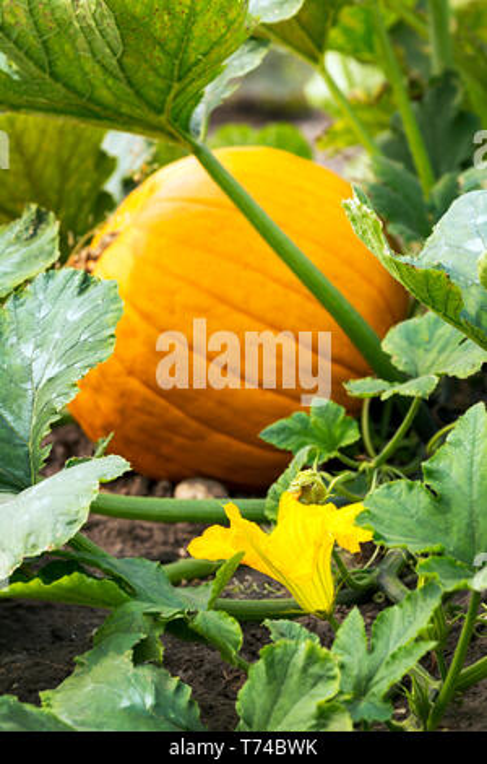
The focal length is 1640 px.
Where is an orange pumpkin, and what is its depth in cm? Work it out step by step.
Position in the image: (234, 296)
Endpoints: (140, 472), (302, 160)
Size in the image = sqrt((302 - 140)**2 + (472 - 160)**2) = 352 px
True size ~ 33.3 cm
Depth = focal length * true size / size in the image = 1640 * 33.3 / 352 = 155.1 cm
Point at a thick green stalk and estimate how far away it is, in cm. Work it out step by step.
Position in the image: (301, 264)
Endpoints: (187, 137), (395, 377)
Size in the image = sqrt((395 - 187)**2 + (377 - 137)**2) = 318 px
True size ~ 27.8 cm
Depth = focal length * true size / size in the image = 1640 * 27.8 / 318 = 143.4 cm
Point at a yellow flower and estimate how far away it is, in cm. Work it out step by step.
Position in the image: (289, 546)
Endpoints: (192, 542), (359, 550)
Size in the image = sqrt((359 - 192)**2 + (550 - 542)**2) = 167 px
True size ~ 11.7 cm
Depth = focal length * true size / size in the image = 1640 * 11.7 / 167 = 114.9 cm
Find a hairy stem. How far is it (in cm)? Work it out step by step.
Position in the image: (174, 509)
Endpoints: (91, 506), (263, 511)
Size in the image = sqrt((263 - 91)**2 + (511 - 506)**2) = 172 px
True size ~ 14.0 cm
Depth = focal length * true size / size in the image = 1640 * 14.0 / 172 = 133.5 cm
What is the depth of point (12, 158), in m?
1.649
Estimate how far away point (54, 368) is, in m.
1.248
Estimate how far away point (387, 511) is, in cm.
112.2
